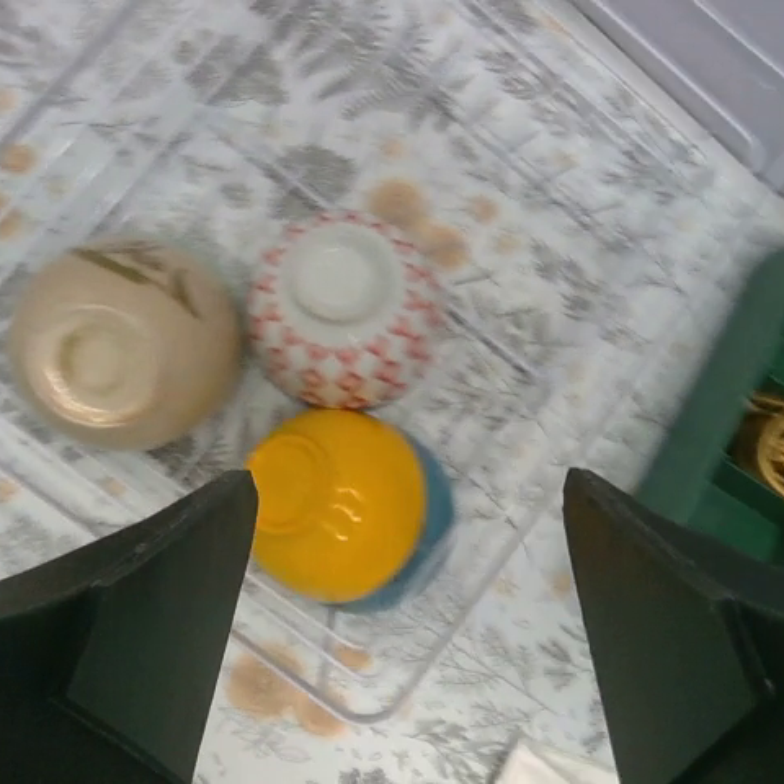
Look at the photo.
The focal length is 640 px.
The real-world width of the orange-yellow bowl at 335,498 is close to 11cm.
The orange-yellow bowl at 335,498 sits 33cm from the camera.
